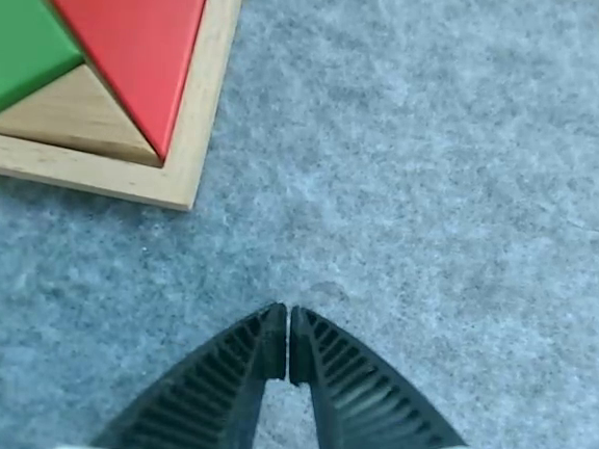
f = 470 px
Which object lies further away from the lens, the spot at pixel (94, 421) or the spot at pixel (359, 187)?
Looks like the spot at pixel (359, 187).
How far does the camera sit from the grey desk @ (471, 188) in mm?
156 mm from the camera.
Checking: how far is the spot at pixel (24, 201) from the grey desk @ (471, 188) in mm?
Around 138 mm.
Let me check the distance from the spot at pixel (359, 187) to the spot at pixel (586, 113). Measure in mm.
Roughly 90 mm in a straight line.
Distance from camera: which is greater, the spot at pixel (516, 147) or the spot at pixel (24, 201)?
I'd go with the spot at pixel (516, 147).
distance from camera to the spot at pixel (395, 3) in mm?
It's 168 mm away.
